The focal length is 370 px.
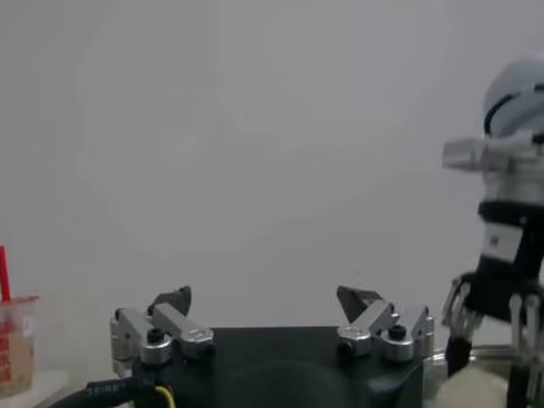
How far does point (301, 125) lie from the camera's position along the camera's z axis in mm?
677

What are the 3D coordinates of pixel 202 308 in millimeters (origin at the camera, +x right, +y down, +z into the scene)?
(-127, 189, 650)

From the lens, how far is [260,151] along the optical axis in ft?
2.209

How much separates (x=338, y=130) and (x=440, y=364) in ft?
1.330

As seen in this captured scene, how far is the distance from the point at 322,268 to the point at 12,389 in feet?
1.714

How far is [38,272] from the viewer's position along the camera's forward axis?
65.3cm

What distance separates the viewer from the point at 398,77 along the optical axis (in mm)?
685

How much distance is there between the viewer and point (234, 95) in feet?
2.231

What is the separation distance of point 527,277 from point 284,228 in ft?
1.268

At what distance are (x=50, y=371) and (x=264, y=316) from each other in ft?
1.315

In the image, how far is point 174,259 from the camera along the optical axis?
25.86 inches

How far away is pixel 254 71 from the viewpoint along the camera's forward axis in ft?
2.242

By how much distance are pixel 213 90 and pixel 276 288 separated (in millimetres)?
385

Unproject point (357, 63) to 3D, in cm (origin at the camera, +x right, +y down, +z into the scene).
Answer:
(15.6, -25.9, 68.6)

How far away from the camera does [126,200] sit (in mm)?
664

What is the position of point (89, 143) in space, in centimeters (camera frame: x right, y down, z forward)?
(-35.0, -11.5, 67.1)

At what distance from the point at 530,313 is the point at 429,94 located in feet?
1.531

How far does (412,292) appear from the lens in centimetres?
65.8
